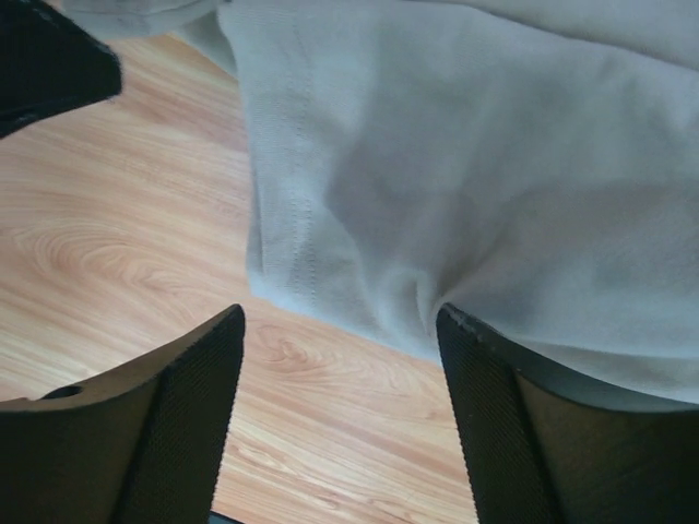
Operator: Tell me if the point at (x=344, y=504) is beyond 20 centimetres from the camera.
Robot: yes
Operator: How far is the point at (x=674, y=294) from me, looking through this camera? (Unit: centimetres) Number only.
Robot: 14
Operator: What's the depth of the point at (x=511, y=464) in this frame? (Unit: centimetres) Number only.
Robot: 9
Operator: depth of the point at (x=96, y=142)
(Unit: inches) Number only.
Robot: 8
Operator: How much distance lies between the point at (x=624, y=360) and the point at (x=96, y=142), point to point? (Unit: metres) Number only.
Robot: 0.24
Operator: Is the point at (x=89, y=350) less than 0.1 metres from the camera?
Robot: no
